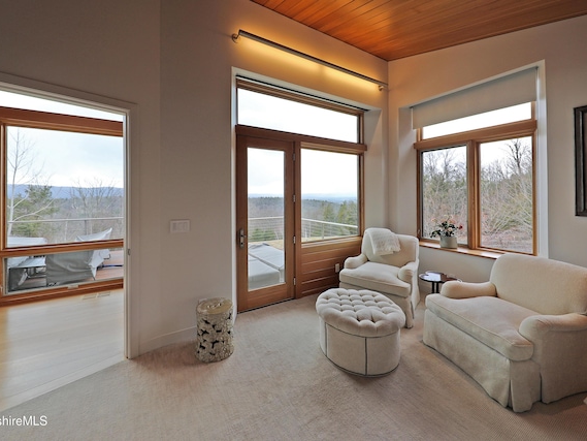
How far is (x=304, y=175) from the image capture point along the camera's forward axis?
3.77 m

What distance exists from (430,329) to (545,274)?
40.6 inches

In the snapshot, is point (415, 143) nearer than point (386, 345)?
No

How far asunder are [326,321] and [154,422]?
4.40 ft

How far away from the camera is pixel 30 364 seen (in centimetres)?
226

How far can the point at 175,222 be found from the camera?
8.41 ft

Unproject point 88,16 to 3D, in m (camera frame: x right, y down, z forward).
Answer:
(-1.64, -1.63, 2.14)

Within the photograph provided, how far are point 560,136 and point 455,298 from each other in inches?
78.0

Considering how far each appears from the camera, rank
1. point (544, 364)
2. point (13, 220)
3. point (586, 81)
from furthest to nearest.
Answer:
point (13, 220), point (586, 81), point (544, 364)

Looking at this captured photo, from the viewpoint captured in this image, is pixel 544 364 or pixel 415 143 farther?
pixel 415 143

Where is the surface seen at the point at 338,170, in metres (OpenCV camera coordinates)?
(0.72, -0.78, 4.13)

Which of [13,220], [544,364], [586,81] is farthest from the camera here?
[13,220]

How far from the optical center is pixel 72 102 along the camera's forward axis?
2121 mm

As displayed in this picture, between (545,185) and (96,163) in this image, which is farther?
(96,163)

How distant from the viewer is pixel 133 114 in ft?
7.65

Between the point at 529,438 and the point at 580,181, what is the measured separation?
92.5 inches

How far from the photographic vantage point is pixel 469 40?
326 cm

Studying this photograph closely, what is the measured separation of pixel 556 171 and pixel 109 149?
5.97 metres

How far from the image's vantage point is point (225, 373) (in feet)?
6.98

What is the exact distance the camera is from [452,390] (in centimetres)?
188

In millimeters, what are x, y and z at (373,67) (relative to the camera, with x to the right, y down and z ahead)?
(1224, -2319, 3973)

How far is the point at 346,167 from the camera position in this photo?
4216mm

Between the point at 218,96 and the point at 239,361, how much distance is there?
8.43 ft
